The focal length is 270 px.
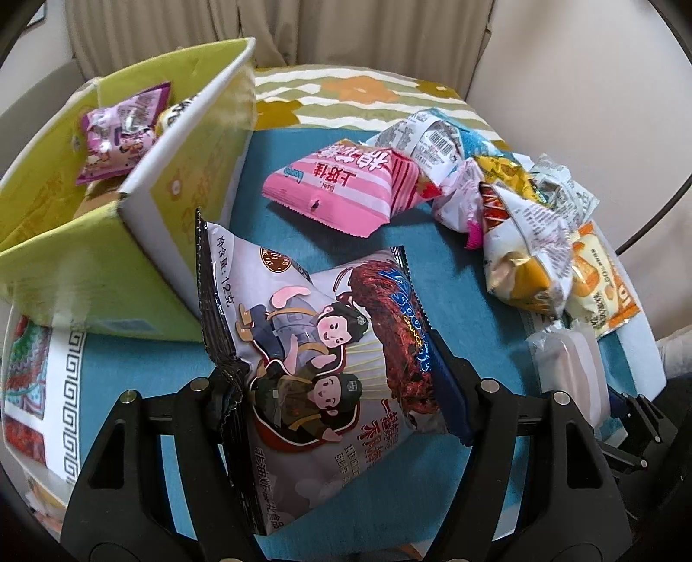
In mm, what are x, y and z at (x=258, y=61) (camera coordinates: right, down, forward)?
(-401, -953, 907)

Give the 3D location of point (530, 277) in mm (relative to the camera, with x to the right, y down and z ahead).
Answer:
(136, 7, 161)

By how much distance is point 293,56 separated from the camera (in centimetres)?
95.3

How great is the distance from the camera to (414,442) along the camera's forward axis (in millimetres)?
140

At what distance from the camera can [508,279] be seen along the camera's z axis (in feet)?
0.592

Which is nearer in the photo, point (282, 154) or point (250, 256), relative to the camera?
point (250, 256)

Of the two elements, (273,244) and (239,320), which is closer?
(239,320)

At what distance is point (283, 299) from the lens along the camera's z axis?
0.093 metres

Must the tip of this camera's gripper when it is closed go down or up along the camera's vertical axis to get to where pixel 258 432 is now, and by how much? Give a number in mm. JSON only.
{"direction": "down", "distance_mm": 21}

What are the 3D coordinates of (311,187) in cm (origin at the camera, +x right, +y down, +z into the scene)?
(-2.6, -6.0, 19.1)

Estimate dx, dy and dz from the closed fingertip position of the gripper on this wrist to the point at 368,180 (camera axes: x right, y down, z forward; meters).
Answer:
(0.016, -0.095, 0.046)

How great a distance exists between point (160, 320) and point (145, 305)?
0.018m

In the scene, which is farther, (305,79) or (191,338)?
(305,79)

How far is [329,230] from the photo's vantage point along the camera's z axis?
22.8 centimetres

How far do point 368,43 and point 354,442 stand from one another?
1424mm

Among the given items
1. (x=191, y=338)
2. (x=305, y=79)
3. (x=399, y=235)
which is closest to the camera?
(x=191, y=338)

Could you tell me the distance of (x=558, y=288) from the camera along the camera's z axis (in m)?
0.152

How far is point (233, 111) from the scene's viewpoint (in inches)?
7.31

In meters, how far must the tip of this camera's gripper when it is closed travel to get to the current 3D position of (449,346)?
0.097

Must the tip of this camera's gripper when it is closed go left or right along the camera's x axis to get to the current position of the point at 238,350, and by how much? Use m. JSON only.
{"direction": "left", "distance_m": 0.037}

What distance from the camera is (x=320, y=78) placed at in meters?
0.850

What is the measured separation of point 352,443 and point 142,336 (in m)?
0.163

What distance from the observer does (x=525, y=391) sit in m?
0.166

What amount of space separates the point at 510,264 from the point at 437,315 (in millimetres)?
71

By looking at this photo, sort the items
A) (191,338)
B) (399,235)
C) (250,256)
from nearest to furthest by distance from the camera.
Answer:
(250,256)
(191,338)
(399,235)

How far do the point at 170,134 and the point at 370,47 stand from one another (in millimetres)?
1339

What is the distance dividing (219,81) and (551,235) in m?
0.264
